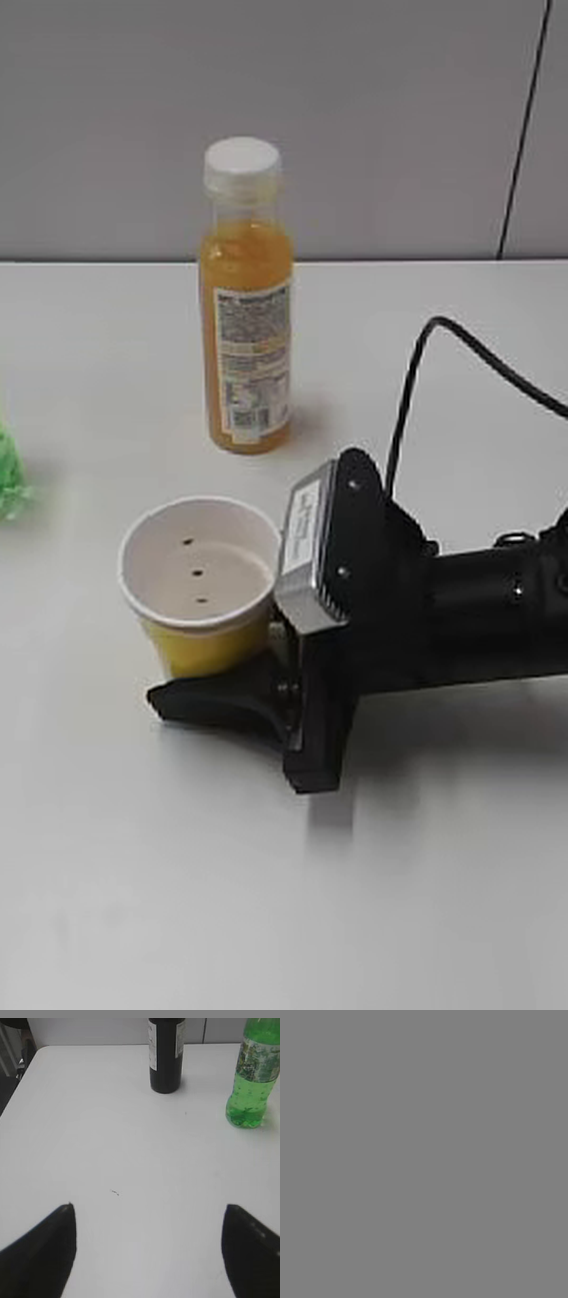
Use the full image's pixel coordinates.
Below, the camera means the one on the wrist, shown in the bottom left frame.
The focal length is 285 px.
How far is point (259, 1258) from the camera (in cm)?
8.6
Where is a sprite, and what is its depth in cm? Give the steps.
Location: (255, 1073)
Edges: (236, 1062), (277, 1076)
Size in pixels = √((277 − 236)² + (1076 − 1062)²) = 43 px
Actual size ≈ 5.6 cm
Depth = focal length × actual size ÷ size in pixels = 285 × 5.6 ÷ 43 = 37.1 cm
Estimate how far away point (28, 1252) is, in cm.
8.1
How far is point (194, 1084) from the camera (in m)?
0.544
